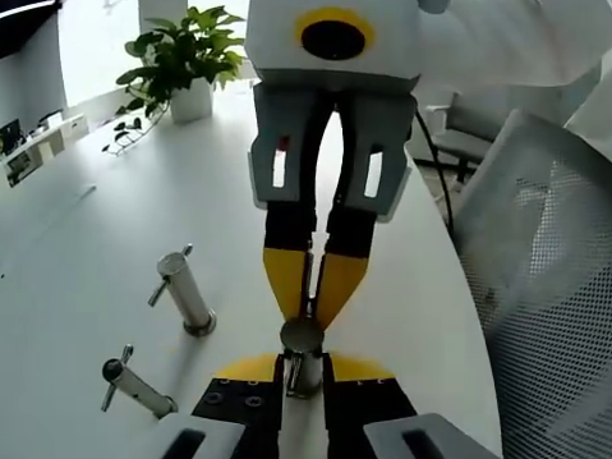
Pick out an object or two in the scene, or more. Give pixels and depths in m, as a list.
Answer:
- potted plant (178,59): 0.566 m
- pin (302,350): 0.109 m

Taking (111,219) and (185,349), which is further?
(111,219)

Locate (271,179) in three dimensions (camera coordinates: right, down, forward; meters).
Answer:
(-0.017, -0.024, 0.128)

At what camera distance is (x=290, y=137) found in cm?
12.6

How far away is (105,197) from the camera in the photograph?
35.5cm

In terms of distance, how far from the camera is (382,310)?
19.9cm

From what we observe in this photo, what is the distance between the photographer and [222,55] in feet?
2.188

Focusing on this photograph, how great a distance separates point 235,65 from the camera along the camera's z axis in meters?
0.690

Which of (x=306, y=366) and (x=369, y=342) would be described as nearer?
(x=306, y=366)

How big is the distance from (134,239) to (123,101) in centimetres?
333.5

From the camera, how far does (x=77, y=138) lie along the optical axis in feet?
6.910

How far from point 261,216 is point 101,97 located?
3.725 meters

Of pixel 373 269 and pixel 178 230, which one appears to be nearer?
pixel 373 269

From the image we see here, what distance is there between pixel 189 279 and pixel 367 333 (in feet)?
0.424

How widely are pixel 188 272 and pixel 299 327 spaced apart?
80mm

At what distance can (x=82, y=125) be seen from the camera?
2133 millimetres

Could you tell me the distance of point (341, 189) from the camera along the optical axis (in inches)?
4.93

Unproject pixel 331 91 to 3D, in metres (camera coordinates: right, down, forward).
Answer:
(0.013, -0.070, 0.124)
